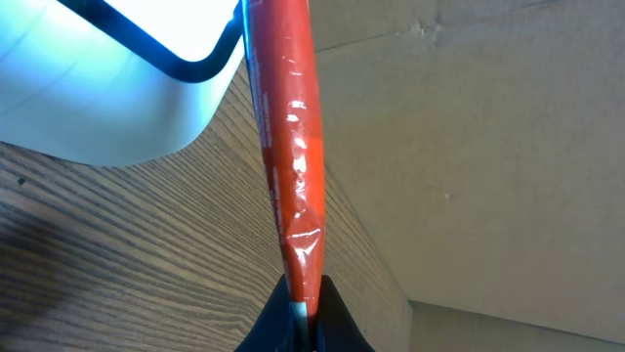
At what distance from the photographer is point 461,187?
0.308m

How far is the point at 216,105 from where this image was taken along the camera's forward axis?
11.0 centimetres

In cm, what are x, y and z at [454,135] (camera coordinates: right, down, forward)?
(11.6, -3.2, 25.3)

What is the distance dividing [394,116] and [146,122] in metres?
0.199

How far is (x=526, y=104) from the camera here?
21.1 cm

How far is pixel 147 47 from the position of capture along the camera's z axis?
8.5 cm

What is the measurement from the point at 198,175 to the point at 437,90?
0.169m

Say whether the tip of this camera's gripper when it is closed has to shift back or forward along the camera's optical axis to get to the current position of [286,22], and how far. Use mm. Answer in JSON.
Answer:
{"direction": "back", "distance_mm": 36}

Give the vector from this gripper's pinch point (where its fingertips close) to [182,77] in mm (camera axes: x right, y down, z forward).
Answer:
(-38, -64, 0)

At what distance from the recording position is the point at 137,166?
0.147m

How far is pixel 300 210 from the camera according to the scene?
64mm

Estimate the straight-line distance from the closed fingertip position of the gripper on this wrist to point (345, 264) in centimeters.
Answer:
28.5

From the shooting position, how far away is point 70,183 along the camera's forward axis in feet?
0.406

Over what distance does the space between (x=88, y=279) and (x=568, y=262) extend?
0.470 metres

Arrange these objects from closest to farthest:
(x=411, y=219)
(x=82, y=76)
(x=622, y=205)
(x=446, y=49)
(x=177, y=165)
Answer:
(x=82, y=76), (x=177, y=165), (x=446, y=49), (x=622, y=205), (x=411, y=219)

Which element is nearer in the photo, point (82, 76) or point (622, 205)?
point (82, 76)

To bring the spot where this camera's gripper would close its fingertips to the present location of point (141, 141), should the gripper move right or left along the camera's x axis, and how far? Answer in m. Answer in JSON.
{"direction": "left", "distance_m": 0.055}

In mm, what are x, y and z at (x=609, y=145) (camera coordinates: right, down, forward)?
(210, -21, 219)

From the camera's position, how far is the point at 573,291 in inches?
17.24

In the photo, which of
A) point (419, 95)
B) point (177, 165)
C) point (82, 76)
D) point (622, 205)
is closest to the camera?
point (82, 76)

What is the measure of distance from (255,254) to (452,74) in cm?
18.1

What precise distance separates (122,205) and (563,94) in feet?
0.850

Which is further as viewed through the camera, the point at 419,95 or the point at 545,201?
the point at 545,201

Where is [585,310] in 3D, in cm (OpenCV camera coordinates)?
(42.6, 20.9, 48.5)

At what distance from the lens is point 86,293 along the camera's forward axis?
0.128 metres

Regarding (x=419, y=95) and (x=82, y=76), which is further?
(x=419, y=95)

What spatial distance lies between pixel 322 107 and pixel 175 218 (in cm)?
15.3
